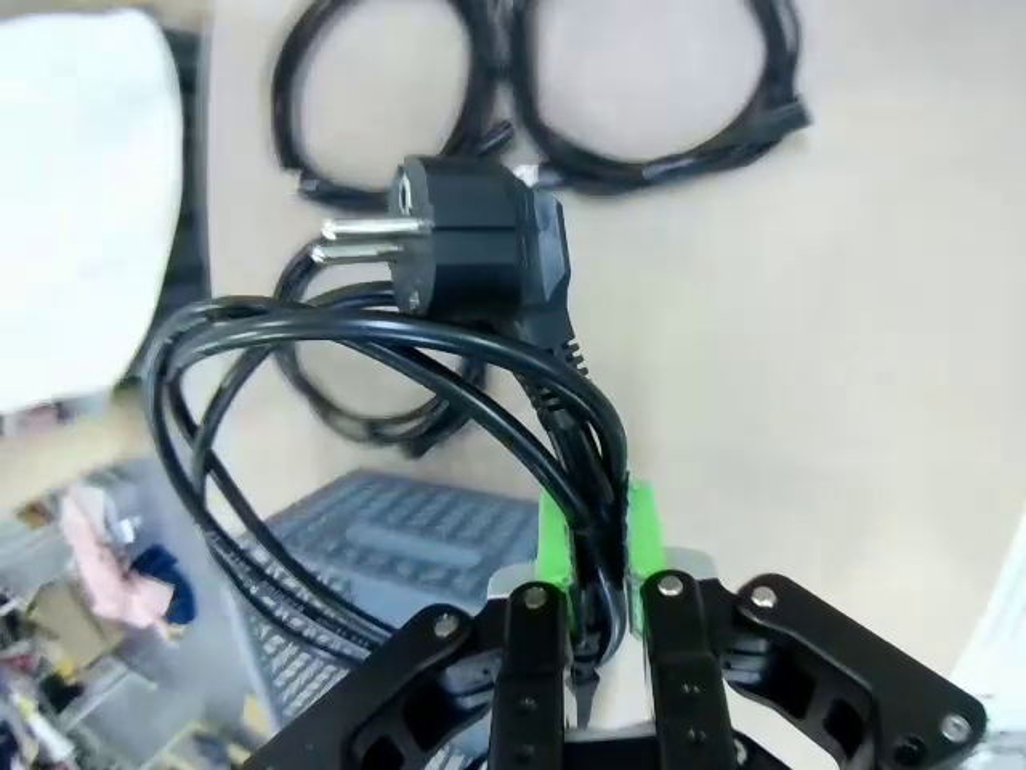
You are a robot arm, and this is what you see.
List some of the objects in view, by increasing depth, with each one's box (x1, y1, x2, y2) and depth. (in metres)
1. gray keyboard: [239, 472, 537, 727]; 0.305 m
2. coiled black cable: [271, 0, 513, 212]; 0.306 m
3. white paper sheet: [0, 11, 183, 412]; 0.315 m
4. coiled black cable: [274, 241, 487, 459]; 0.357 m
5. pink cloth: [59, 484, 173, 627]; 1.946 m

